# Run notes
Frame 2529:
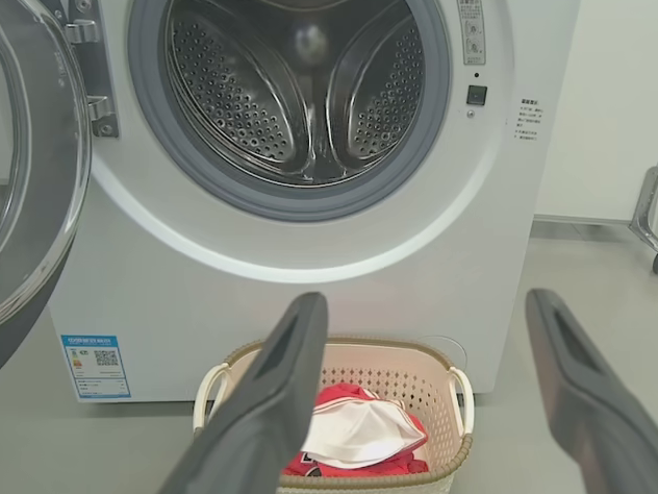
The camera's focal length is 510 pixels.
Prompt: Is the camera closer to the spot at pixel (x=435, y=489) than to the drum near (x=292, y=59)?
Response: yes

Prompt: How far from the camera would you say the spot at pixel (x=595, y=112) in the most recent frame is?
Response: 107.7cm

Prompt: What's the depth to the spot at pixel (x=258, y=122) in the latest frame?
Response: 89.1cm

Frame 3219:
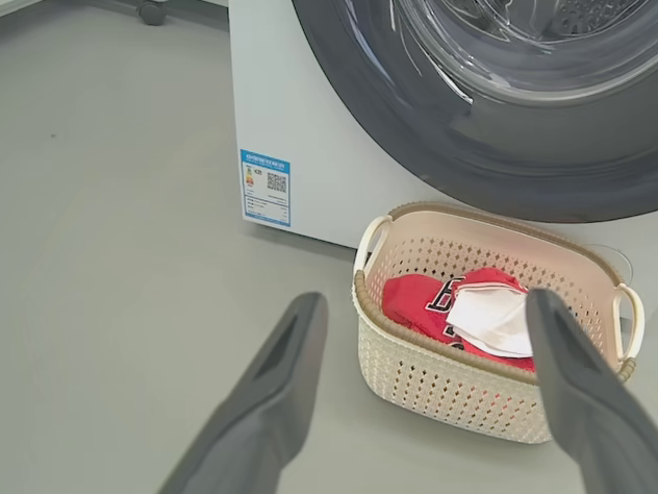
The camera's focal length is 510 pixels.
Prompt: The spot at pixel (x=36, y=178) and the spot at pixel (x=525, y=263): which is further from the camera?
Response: the spot at pixel (x=36, y=178)

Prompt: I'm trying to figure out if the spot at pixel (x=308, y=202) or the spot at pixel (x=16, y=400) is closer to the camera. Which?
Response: the spot at pixel (x=16, y=400)

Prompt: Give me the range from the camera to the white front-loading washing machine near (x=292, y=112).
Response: 58.4cm

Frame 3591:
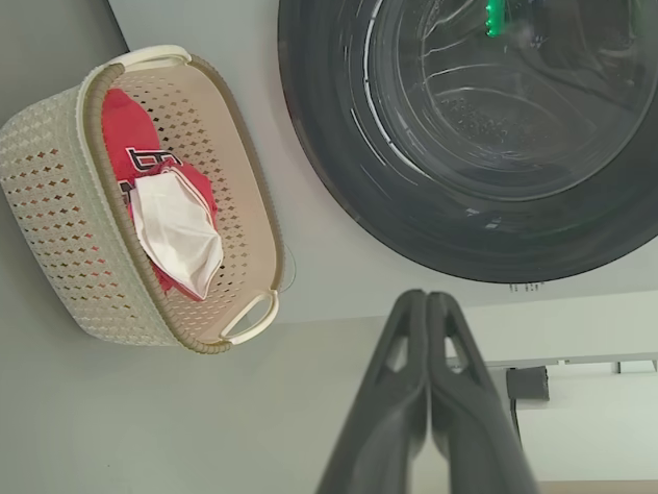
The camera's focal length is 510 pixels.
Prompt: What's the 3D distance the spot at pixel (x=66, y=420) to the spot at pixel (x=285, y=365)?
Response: 42.3cm

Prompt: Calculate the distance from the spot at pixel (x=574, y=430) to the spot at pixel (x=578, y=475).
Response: 44.1cm

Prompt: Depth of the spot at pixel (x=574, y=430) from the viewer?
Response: 312.7cm

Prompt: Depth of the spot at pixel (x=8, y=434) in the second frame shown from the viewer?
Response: 49.6cm

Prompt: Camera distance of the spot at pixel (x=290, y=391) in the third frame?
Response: 90.8cm

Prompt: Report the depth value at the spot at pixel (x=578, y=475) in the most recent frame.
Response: 329.0cm

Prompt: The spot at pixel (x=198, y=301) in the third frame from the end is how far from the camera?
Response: 63.1cm

